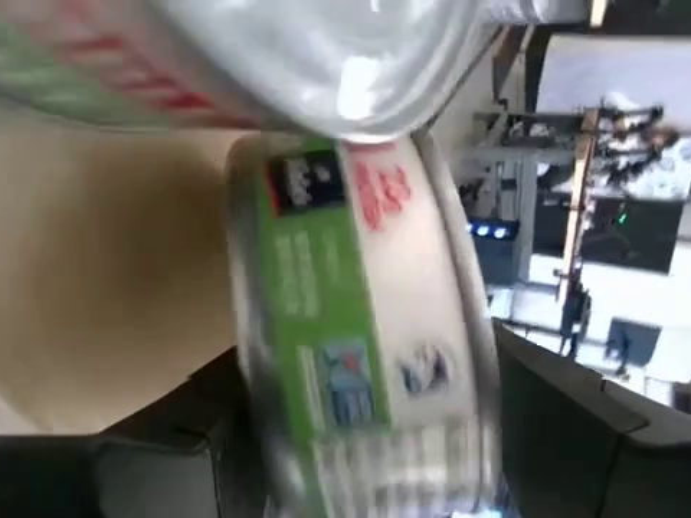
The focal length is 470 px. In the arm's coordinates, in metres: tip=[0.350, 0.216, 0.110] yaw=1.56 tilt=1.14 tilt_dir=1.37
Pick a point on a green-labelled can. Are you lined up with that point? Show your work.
Green-labelled can: pixel (359, 359)
Where the gripper would land if lowered vertically: (224, 301)
Gap right in the image ≈ -0.035 m (measured in the arm's xy plane; from this camera angle, the point appears right of the landing spot)
Gap up in the image ≈ 0.028 m (measured in the arm's xy plane; from this camera angle, the point appears below the landing spot)
Image right, in the arm's axes = (cos(yaw), sin(yaw)) = (cos(1.56), sin(1.56)) = (0.011, 1.000)
Image up, in the arm's axes = (-sin(yaw), cos(yaw)) = (-1.000, 0.011)
Move = gap right · image right + gap up · image up = -0.035 · (0.011, 1.000) + 0.028 · (-1.000, 0.011) = (-0.028, -0.035) m
Goal = tip + move = (0.350, 0.216) + (-0.028, -0.035) = (0.322, 0.181) m
Length of the move = √((-0.028)² + (-0.035)²) = 0.045 m
Lined up (within 0.02 m)? 0.045 ≥ 0.02, so no
